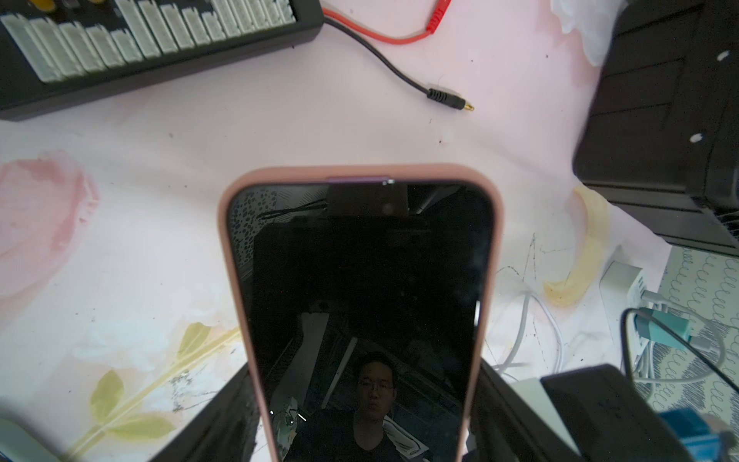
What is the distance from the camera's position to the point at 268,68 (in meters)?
0.15

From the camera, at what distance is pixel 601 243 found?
35.7 cm

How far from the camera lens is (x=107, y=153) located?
122mm

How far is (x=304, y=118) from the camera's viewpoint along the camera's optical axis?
15.9 cm

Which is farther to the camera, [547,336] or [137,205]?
[547,336]

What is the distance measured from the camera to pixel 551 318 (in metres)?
0.32

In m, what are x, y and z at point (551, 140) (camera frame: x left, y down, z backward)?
(-0.195, -0.082, -0.270)

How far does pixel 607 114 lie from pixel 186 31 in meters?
0.37

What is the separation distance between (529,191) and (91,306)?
1.126ft

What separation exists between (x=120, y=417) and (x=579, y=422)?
21.3 centimetres

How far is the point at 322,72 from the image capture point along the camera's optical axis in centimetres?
15.9

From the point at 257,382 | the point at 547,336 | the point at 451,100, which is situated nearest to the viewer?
the point at 257,382

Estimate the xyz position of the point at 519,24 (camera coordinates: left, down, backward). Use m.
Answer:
(-0.134, -0.163, -0.225)

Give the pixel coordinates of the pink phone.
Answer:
(360, 299)

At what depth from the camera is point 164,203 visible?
0.14 m

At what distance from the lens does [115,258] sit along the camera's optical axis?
13.0 cm

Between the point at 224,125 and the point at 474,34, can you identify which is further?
the point at 474,34

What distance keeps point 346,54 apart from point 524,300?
294 millimetres
